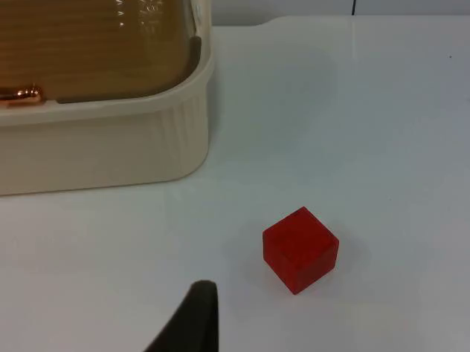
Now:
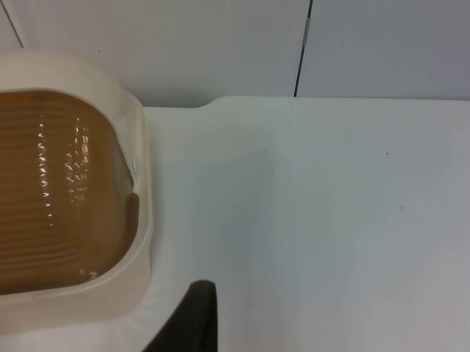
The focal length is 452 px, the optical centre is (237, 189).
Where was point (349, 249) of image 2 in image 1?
[413, 132]
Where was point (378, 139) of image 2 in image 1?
[441, 46]
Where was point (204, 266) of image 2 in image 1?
[260, 144]
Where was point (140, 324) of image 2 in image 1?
[197, 188]
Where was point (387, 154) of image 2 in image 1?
[451, 57]
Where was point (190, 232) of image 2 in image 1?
[247, 119]
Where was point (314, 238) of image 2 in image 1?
[376, 123]
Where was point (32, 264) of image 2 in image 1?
[99, 81]
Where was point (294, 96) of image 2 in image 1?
[352, 15]
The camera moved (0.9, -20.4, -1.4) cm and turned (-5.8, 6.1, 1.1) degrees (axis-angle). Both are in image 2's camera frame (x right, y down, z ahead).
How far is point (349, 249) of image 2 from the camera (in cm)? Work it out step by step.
In image 1: (413, 132)
Lens distortion: small
With the camera's turn undone = (413, 132) rotated by (5.8, -6.1, -1.1) degrees = (361, 85)
Disparity in y = 85 - 249 = -164 px
Pixels from centre = 85 - 189 = -104 px
Depth = (focal length * move down - pixels from centre * move ahead) / disparity = (452 * (-20.4) - (-104) * (-1.4)) / (-164) = (-9220.8 - 145.6) / (-164) = -9366.4 / (-164) = 57.1 cm
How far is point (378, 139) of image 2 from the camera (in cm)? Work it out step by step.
In image 1: (441, 46)
Lens distortion: small
With the camera's turn undone = (441, 46) rotated by (5.8, -6.1, -1.1) degrees = (389, -3)
Disparity in y = -3 - 139 = -142 px
Pixels from centre = -3 - 189 = -192 px
Depth = (focal length * move down - pixels from centre * move ahead) / disparity = (452 * (-20.4) - (-192) * (-1.4)) / (-142) = (-9220.8 - 268.8) / (-142) = -9489.6 / (-142) = 66.8 cm
